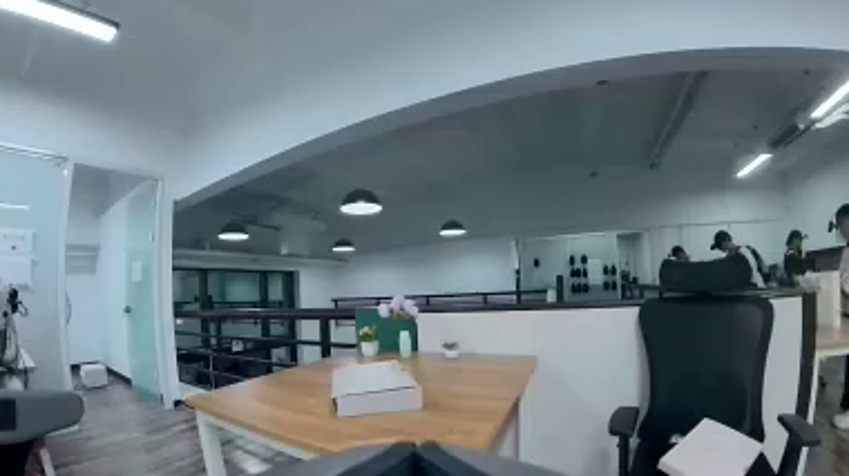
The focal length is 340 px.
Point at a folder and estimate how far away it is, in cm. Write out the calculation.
Pixel: (374, 389)
Endpoints: (331, 392), (415, 383)
Size in the image = √((415 − 331)² + (392 − 383)²) = 84 px
Physical size ≈ 23.8 cm
Distance from the camera = focal length × physical size / size in the image = 340 × 23.8 / 84 = 96.3 cm
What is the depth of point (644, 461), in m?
1.00
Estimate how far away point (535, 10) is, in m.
1.48
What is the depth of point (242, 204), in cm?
562.0
